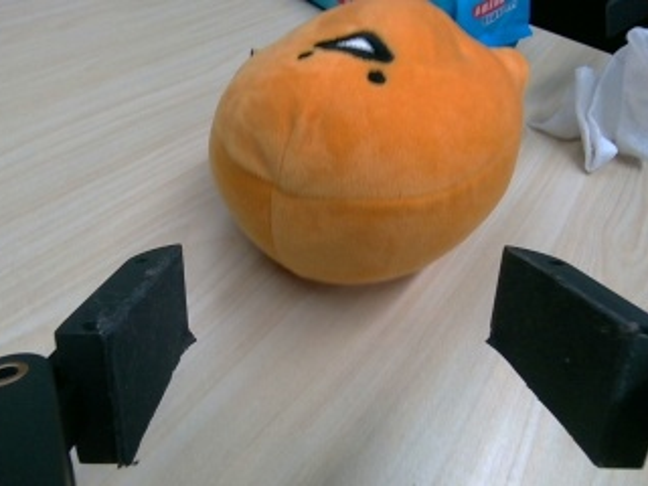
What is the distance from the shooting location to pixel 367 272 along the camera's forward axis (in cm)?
16.5

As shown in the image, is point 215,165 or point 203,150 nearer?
point 215,165

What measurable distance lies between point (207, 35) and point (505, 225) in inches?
11.06

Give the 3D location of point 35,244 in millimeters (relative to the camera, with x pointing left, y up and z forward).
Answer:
(135, -1, 197)

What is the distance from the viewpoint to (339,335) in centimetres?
19.1

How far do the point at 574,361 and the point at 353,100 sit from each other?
9.3 centimetres

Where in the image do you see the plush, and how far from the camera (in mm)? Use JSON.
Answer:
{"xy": [369, 142], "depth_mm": 137}

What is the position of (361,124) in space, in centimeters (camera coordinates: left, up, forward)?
(-1.1, 3.6, 13.6)

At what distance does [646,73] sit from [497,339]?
26.2 centimetres

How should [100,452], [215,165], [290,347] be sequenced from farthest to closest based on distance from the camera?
[290,347]
[215,165]
[100,452]

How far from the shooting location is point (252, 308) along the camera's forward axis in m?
0.193

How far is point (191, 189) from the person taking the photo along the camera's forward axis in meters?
0.237

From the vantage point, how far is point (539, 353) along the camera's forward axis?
8.6 centimetres

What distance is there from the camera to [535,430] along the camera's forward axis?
0.176 m

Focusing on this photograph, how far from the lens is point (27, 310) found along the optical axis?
0.572ft

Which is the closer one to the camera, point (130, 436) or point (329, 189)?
point (130, 436)

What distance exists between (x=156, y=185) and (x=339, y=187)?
13.6 centimetres

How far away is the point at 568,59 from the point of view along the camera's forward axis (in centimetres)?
43.3
